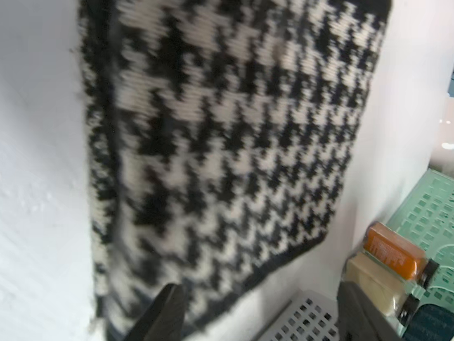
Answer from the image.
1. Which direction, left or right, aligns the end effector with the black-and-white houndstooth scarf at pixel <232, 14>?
Left.
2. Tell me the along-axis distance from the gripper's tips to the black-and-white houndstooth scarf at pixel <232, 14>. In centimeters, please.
4.9 centimeters.
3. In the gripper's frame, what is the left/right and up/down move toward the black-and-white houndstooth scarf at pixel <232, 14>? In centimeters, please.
1.1 centimeters left and 7.9 centimeters up.
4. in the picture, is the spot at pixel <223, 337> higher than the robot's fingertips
No.
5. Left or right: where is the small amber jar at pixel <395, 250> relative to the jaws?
Right.
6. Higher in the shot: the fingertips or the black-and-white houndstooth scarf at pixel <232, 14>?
The black-and-white houndstooth scarf at pixel <232, 14>.
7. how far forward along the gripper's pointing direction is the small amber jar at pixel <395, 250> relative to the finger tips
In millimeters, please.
251 millimeters.
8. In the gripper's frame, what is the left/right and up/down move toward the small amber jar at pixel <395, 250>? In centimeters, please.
20.8 centimeters right and 26.0 centimeters down.
